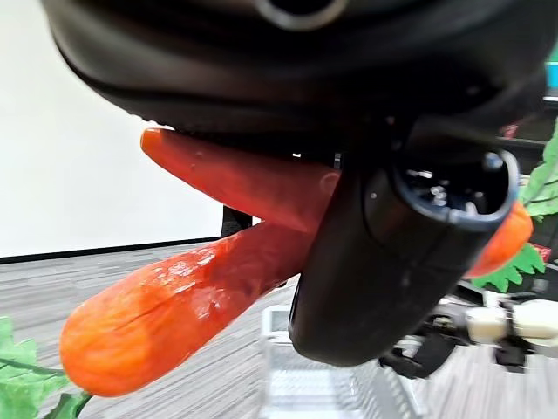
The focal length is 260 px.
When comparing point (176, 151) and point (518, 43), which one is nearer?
point (518, 43)

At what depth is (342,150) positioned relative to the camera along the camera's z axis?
0.070m

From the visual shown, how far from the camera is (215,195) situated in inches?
3.39

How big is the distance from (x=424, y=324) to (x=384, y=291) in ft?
1.395

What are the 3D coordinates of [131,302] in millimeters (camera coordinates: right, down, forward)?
(-45, 23, 73)

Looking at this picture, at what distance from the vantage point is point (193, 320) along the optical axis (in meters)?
0.076

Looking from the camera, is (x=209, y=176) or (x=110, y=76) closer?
(x=110, y=76)

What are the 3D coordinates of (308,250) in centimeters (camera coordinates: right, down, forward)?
(0.5, 0.9, 8.2)

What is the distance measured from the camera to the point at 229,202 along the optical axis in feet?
0.281

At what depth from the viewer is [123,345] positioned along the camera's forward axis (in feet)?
0.228

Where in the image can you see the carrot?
(175, 305)

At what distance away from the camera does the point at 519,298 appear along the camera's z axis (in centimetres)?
36.8

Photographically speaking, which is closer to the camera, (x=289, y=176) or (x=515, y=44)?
(x=515, y=44)

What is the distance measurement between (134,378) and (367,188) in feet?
0.258

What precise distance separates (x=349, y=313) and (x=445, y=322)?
41.8cm

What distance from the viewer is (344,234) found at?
2.37 inches

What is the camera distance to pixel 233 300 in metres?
0.080

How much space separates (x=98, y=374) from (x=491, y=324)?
45.0 centimetres
